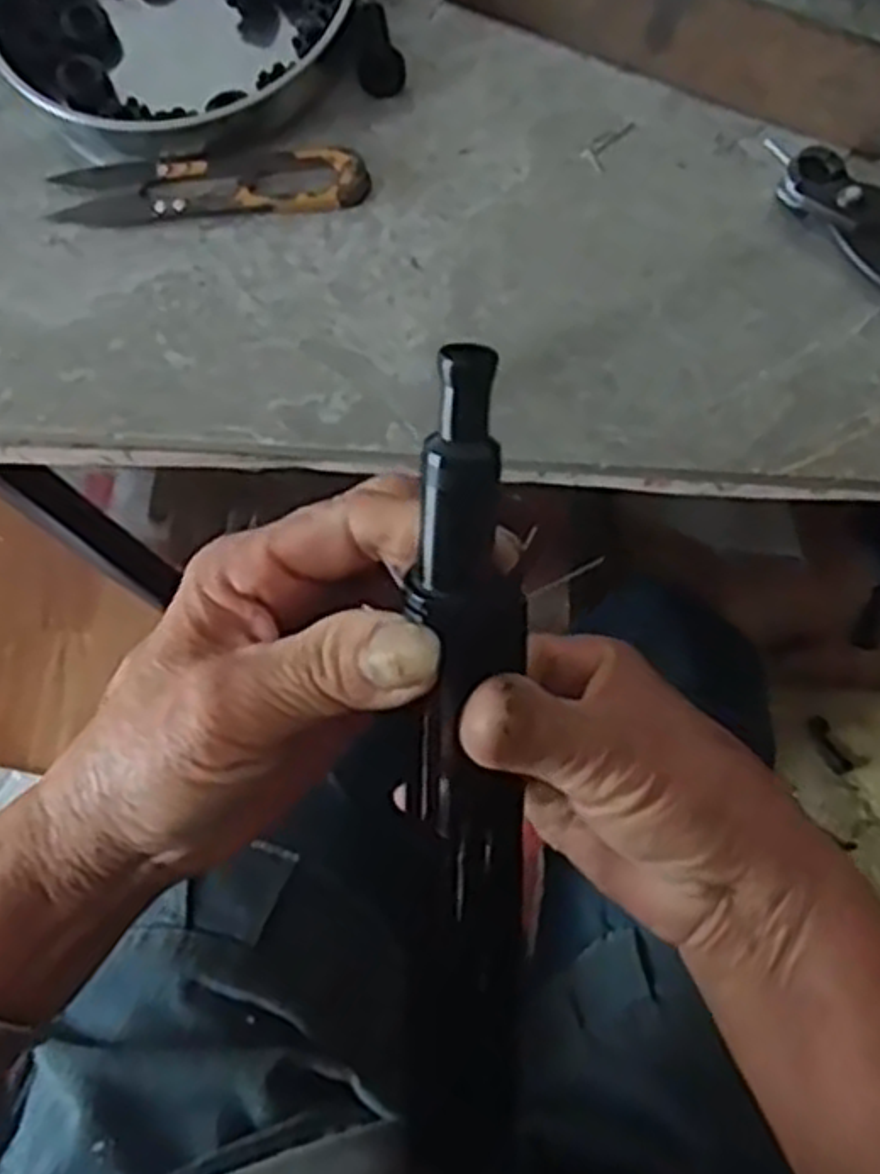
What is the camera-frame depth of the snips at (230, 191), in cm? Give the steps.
Edge pixels: (50, 213), (372, 186)
True span across the line of sight ≈ 12.0 cm
Span in pixels = √((372 - 50)² + (213 - 186)²) = 323 px
Focal length ≈ 1090 px
Distance from the camera = focal length · true span / span in pixels = 1090 · 12.0 / 323 = 40.5 cm
